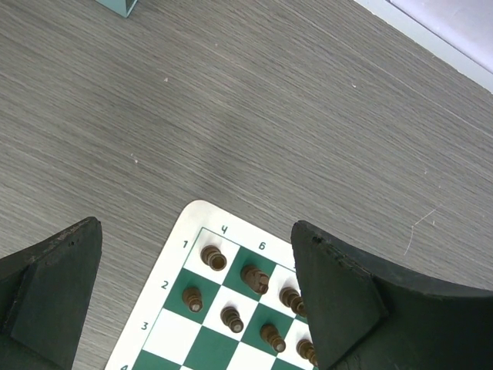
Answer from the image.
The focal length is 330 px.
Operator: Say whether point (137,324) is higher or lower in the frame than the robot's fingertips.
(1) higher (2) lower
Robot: 2
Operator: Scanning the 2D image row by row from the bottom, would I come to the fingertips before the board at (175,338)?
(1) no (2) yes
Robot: 1
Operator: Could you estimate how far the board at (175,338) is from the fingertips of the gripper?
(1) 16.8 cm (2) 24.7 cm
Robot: 1
